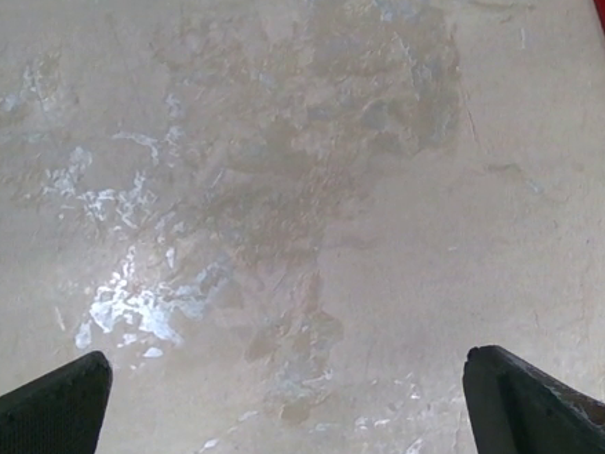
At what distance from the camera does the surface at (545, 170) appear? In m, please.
I'd estimate 0.299 m.
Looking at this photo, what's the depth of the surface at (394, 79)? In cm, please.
About 28.9 cm.
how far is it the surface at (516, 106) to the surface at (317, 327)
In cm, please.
About 14.8 cm.
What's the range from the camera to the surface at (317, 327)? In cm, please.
Approximately 28.9 cm.
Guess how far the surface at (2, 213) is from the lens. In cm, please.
The surface at (2, 213) sits about 27.2 cm away.
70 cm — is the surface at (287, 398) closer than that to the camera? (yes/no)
yes
